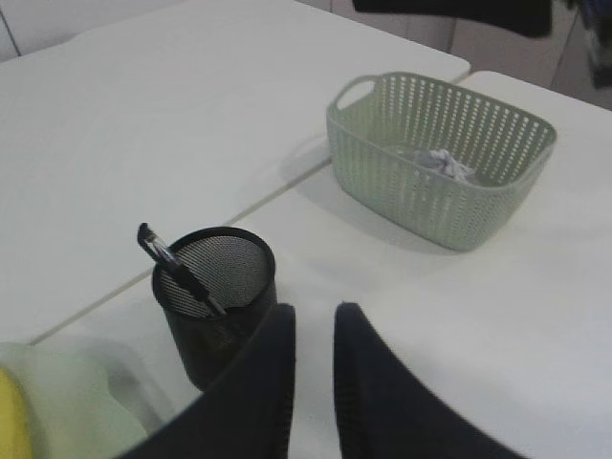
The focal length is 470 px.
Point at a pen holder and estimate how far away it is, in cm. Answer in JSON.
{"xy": [230, 260], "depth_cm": 36.3}
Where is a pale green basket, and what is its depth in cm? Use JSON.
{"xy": [411, 112], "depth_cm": 57.2}
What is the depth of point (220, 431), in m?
0.07
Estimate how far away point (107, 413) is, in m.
0.30
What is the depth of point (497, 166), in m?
0.52
